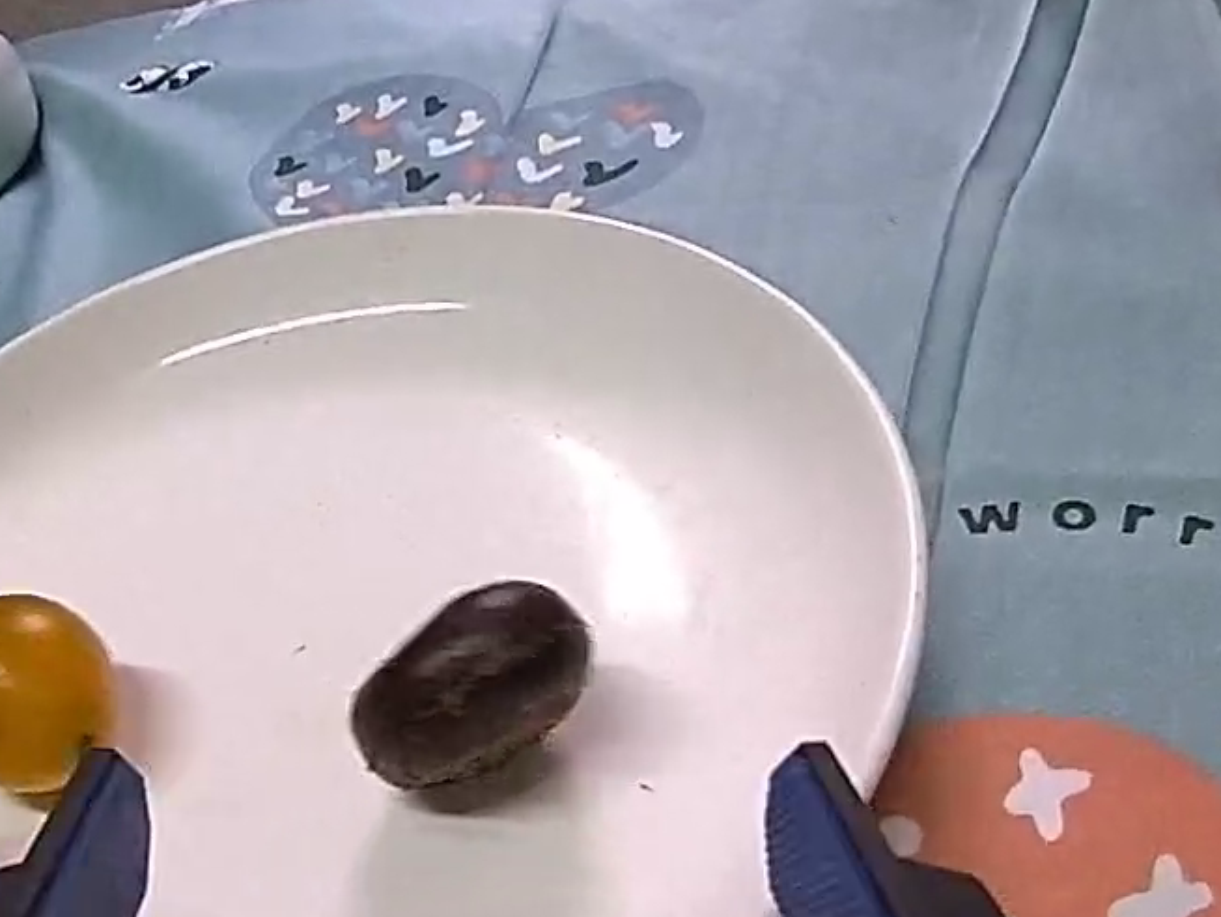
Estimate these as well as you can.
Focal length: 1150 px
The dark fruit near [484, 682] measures 0.027 metres across.
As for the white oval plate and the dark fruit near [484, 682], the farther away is the white oval plate.
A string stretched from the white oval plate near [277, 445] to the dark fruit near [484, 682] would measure 0.130 metres.
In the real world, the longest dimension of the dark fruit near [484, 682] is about 0.043 metres.
